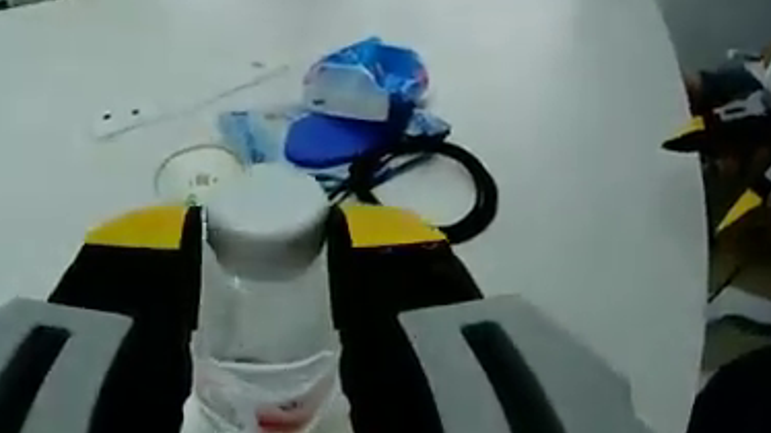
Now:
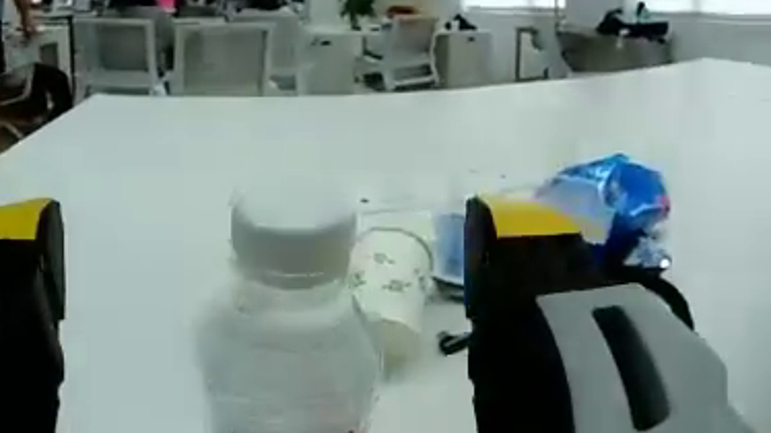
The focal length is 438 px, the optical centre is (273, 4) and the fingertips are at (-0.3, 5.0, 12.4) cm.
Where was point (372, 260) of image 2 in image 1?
[201, 181]
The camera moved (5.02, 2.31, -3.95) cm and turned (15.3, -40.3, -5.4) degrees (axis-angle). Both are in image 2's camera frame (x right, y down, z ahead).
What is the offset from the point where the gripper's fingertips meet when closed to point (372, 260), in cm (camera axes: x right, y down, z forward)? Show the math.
Same point in image 1: (201, 181)
Lens distortion: too large to triangulate
Depth ≈ 24.7 cm
Right of the camera ≈ 6.5 cm
Down from the camera ≈ 16.8 cm
From the fingertips = (right, down, depth) - fingertips = (6.5, 16.8, 24.7) - (-0.3, 5.0, 12.4) = (6.8, 11.8, 12.3) cm
Would the fingertips close on that exact spot? no
